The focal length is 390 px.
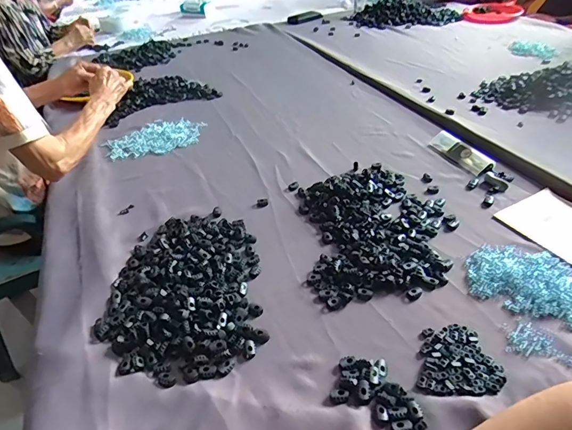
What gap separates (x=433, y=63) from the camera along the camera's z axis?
4.535 ft

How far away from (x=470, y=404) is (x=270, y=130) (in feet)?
2.592

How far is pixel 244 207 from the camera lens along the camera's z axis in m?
0.783

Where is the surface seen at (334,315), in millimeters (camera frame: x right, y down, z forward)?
(70, 144, 568)

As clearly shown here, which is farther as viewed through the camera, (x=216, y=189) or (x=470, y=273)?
(x=216, y=189)

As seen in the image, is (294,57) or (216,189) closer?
(216,189)

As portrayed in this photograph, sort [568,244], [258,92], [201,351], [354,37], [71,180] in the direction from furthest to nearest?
[354,37] > [258,92] > [71,180] > [568,244] > [201,351]

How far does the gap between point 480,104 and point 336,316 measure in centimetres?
79.4

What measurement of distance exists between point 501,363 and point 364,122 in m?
0.709

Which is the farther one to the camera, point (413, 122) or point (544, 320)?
point (413, 122)

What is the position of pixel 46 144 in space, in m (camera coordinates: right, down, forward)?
(-0.468, -0.138, 0.770)

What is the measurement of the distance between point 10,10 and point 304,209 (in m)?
1.735

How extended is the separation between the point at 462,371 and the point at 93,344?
19.13 inches

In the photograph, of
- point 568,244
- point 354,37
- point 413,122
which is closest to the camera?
point 568,244

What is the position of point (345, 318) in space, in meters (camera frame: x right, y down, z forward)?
(0.085, 0.147, 0.562)

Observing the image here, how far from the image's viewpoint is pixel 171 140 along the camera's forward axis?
1.022 m

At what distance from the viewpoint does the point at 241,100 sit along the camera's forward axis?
1212mm

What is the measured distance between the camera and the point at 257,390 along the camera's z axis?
0.482 metres

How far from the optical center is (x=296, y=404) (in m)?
0.466

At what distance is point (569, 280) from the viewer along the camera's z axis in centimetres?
58.5

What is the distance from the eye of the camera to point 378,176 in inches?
31.87

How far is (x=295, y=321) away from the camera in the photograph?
1.860 feet

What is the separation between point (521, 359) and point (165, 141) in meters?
0.883
